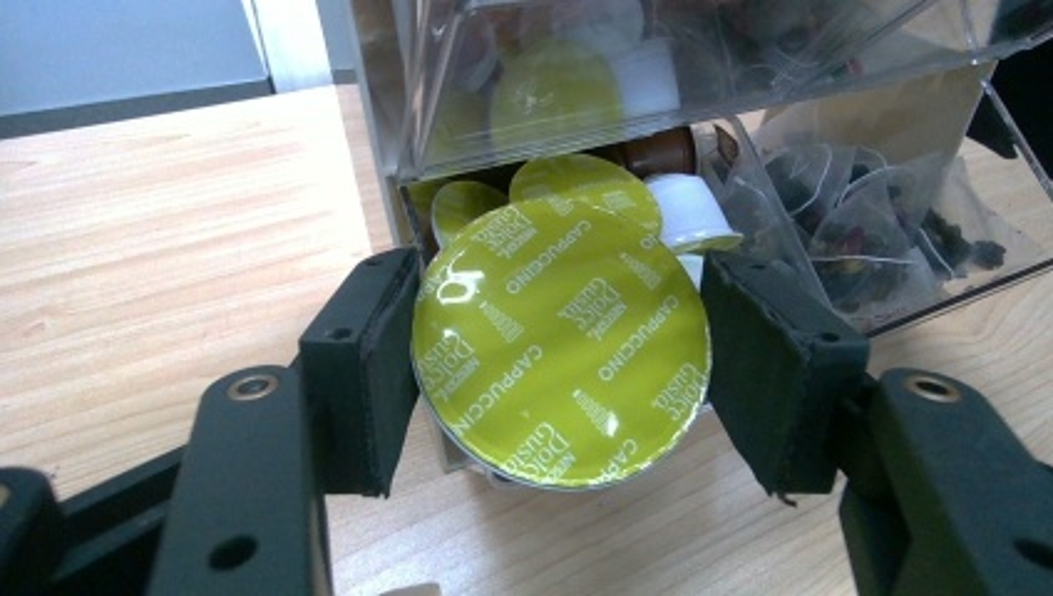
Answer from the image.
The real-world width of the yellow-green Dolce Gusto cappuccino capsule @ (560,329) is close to 4.8 cm.
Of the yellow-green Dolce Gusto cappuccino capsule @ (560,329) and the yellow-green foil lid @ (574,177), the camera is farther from the yellow-green foil lid.
